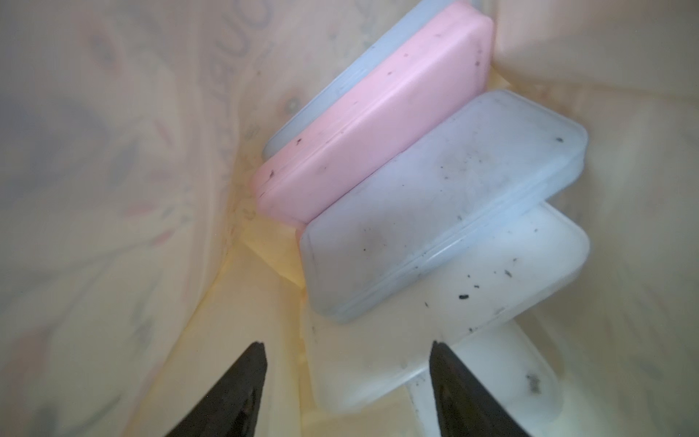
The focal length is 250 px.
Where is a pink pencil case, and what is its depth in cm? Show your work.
Location: (378, 124)
Edge pixels: (352, 87), (406, 149)
Apparent span = √((406 - 352)² + (149 - 87)²) = 82 px
Real span ≈ 6.2 cm
Depth = focal length × real span / apparent span = 250 × 6.2 / 82 = 18.9 cm
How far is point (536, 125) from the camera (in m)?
0.156
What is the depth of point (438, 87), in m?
0.174
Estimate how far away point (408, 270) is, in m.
0.168
